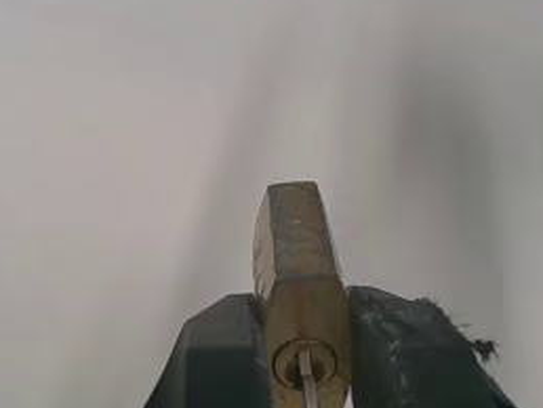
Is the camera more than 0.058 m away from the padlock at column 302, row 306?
yep
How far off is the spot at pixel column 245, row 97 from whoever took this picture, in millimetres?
roughly 347 mm
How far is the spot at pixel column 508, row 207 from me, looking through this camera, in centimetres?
roughly 34.9 cm
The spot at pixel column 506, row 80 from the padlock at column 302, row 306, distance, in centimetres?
roughly 37.2 cm
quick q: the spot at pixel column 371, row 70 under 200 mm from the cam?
nope
